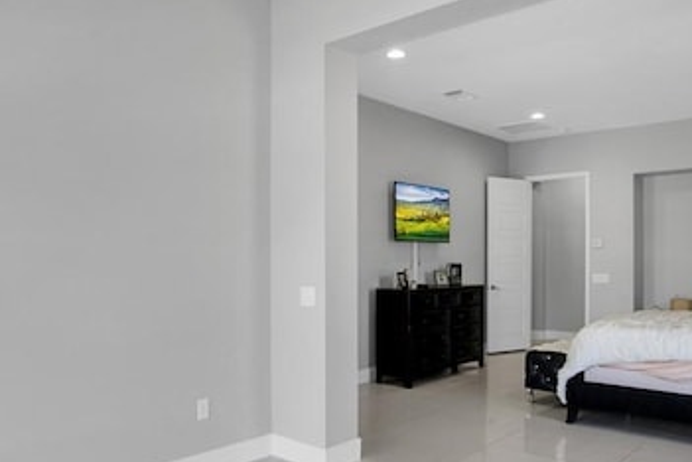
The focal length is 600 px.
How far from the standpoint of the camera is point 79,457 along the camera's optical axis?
110 inches

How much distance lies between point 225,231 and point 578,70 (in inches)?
137

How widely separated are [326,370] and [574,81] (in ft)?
12.3

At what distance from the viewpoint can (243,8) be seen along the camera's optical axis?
3.69m

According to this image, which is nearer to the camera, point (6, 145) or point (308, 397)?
point (6, 145)

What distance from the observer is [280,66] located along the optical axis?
148 inches

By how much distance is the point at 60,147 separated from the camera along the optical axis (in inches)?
110

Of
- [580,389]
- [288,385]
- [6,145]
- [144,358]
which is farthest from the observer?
[580,389]

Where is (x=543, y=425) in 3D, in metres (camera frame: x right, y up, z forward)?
(1.47, -1.46, 4.49)

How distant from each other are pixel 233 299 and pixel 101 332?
2.78ft

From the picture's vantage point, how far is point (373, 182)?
241 inches

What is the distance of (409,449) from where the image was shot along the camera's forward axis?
385cm

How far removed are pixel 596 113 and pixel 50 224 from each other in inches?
232

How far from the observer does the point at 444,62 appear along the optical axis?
500 centimetres

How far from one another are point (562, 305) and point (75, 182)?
753 cm

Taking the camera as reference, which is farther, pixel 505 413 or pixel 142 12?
pixel 505 413

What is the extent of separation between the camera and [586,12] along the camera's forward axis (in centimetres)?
410

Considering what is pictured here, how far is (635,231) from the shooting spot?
7466mm

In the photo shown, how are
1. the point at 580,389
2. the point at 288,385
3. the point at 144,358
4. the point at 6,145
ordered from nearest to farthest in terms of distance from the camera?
the point at 6,145 < the point at 144,358 < the point at 288,385 < the point at 580,389

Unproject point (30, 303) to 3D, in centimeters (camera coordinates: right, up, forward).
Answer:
(-146, -33, 266)

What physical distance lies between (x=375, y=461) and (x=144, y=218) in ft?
6.55

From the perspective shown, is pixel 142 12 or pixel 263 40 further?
pixel 263 40

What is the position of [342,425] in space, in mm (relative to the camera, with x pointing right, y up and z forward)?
(-30, -1172, 3541)
